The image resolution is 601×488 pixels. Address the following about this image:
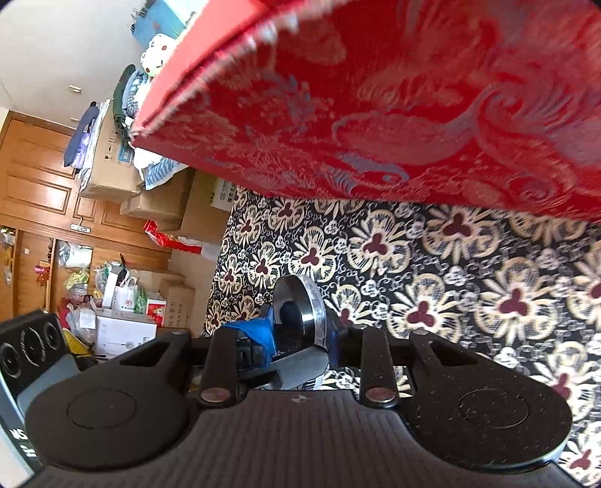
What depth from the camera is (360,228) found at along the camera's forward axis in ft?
0.568

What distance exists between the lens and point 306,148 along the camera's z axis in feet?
0.364

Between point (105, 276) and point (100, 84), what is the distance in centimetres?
144.0

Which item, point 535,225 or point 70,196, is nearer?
point 535,225

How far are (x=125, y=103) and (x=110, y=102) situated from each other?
0.974 ft

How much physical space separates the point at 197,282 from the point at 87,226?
1.146 m

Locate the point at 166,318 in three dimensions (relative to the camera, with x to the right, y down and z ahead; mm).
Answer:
(-933, 505, 1740)

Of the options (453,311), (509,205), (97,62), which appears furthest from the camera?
(97,62)

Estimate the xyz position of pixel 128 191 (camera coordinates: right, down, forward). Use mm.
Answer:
(-681, -215, 942)

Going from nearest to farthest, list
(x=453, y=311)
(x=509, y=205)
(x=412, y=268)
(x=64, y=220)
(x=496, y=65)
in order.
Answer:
(x=496, y=65), (x=509, y=205), (x=453, y=311), (x=412, y=268), (x=64, y=220)

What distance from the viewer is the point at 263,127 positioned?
0.098 metres

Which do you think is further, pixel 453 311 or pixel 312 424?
pixel 453 311

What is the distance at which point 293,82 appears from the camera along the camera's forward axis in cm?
6.4

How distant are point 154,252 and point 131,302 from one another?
70.6 cm

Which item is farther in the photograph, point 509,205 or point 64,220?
point 64,220

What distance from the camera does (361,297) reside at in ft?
0.535

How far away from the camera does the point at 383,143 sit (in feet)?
0.296

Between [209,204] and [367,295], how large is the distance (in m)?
1.147

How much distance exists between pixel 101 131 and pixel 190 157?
3.387 feet

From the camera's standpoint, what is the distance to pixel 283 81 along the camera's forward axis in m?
0.065

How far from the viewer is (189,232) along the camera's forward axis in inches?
45.25

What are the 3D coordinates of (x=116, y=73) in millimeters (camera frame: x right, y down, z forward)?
(-809, -755, 850)

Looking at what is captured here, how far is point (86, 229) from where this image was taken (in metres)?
1.844
